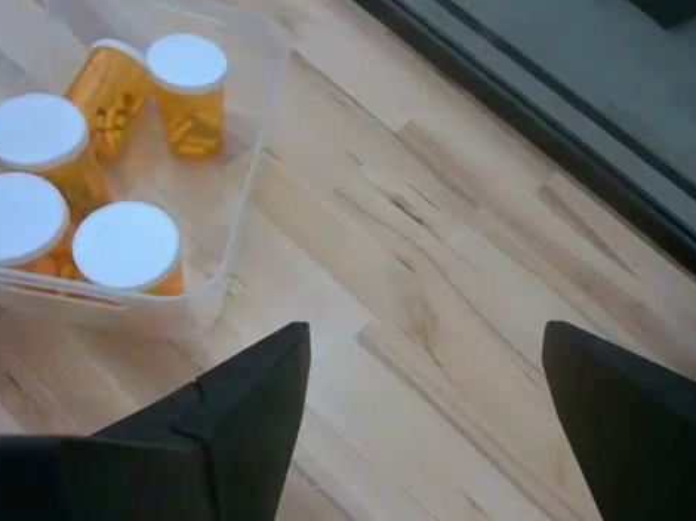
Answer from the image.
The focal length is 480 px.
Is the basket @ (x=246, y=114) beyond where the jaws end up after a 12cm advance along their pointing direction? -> Yes
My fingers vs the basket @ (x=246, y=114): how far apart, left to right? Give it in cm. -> Left: 11cm
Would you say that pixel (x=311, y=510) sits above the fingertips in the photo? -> No
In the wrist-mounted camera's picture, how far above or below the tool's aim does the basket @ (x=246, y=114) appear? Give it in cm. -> Up: 3cm
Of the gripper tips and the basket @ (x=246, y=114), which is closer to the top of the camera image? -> The basket @ (x=246, y=114)
